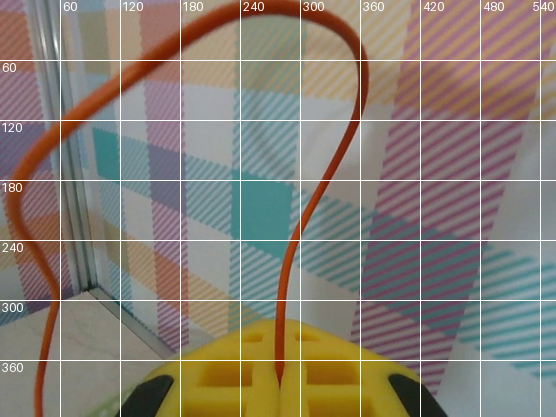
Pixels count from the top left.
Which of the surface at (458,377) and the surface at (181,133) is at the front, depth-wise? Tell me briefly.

The surface at (458,377), it seems.

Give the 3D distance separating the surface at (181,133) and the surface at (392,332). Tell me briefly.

~335 mm

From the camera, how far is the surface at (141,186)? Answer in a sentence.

It's roughly 532 mm from the lens.

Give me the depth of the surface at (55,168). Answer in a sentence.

It's 650 mm away.

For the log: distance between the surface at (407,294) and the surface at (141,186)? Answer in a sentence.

My estimate is 416 mm.

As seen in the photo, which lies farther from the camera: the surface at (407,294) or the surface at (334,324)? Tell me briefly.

The surface at (334,324), by depth.

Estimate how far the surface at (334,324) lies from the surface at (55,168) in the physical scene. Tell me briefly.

Close to 600 mm.

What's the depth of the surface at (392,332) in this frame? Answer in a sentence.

It's about 312 mm away.

